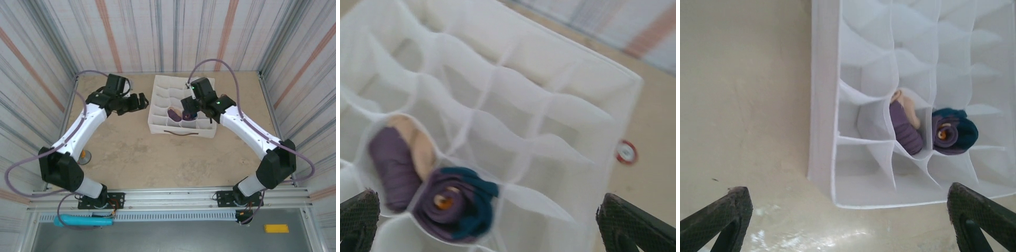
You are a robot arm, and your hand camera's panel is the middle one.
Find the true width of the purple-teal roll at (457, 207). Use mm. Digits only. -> 72
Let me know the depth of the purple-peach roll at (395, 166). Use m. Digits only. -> 0.237
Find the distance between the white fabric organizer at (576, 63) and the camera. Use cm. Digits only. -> 29.5
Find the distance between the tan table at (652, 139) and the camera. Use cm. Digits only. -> 38.4
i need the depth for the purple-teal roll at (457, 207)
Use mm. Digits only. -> 214
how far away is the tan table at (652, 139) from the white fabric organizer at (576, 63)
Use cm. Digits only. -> 21.3
